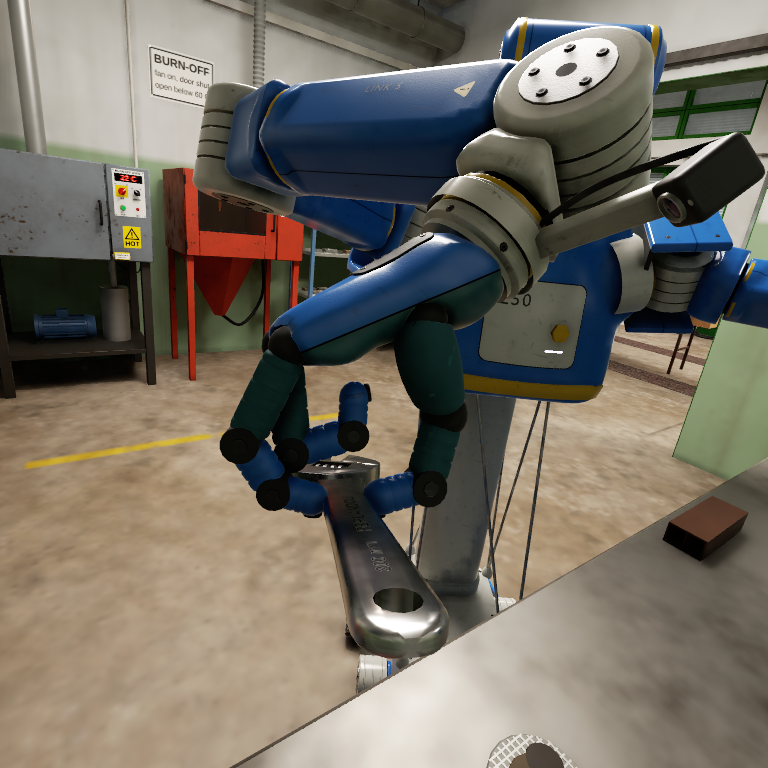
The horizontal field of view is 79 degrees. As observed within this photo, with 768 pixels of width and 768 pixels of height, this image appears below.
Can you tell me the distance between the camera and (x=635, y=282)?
71.2cm

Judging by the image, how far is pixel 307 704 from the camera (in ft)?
3.926

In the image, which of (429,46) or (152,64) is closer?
(152,64)

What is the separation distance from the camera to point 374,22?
378.7cm

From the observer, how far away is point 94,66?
2.894m

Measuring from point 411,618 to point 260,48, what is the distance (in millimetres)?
3880

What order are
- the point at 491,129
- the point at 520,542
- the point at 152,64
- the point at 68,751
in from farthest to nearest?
the point at 152,64 > the point at 520,542 > the point at 68,751 > the point at 491,129

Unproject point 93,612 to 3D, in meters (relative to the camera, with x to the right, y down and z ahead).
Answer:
(-0.865, 0.680, 1.385)

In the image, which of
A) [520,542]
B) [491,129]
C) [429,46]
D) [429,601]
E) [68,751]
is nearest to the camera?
[429,601]

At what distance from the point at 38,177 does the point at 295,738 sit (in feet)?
9.869

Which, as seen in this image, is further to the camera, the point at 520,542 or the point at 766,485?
the point at 520,542

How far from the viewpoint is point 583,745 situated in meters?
0.304

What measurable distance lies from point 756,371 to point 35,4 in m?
4.538

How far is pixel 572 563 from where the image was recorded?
1.842 m

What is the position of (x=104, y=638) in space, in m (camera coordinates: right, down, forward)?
(-0.786, 0.716, 1.309)

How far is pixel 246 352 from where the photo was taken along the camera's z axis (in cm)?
401.2

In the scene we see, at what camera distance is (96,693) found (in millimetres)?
1164

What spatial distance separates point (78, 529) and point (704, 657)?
76.67 inches

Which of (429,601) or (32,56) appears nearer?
(429,601)

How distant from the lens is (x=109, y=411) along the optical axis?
2.652m

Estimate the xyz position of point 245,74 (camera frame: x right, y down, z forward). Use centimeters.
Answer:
(-100.6, -224.9, 338.1)

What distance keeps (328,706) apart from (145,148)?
348.1cm

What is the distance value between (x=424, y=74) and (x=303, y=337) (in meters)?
0.192
